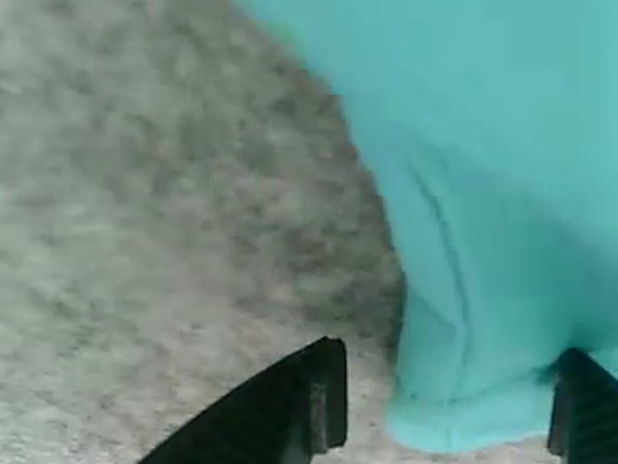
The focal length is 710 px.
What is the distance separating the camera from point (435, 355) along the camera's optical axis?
0.117 meters

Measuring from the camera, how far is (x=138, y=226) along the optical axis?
0.104m

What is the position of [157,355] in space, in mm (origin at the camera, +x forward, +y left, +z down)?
(131, 27, 22)

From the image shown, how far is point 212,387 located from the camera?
0.136m

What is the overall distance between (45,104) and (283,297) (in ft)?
0.138

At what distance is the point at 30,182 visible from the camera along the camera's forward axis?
0.333 feet

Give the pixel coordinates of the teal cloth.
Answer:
(588, 104)

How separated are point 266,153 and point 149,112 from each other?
14 millimetres

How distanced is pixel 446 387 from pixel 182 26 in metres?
0.076

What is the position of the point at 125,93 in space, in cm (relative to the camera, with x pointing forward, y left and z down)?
(8.6, 2.1, -1.6)

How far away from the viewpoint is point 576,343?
111 millimetres

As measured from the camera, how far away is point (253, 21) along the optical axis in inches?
3.01

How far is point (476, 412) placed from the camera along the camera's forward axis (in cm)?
12.7

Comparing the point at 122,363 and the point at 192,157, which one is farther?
the point at 122,363

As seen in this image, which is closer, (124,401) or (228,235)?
(228,235)

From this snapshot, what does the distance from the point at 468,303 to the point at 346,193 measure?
1.14 inches

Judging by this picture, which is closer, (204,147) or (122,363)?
(204,147)

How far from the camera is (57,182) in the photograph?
10.1 cm
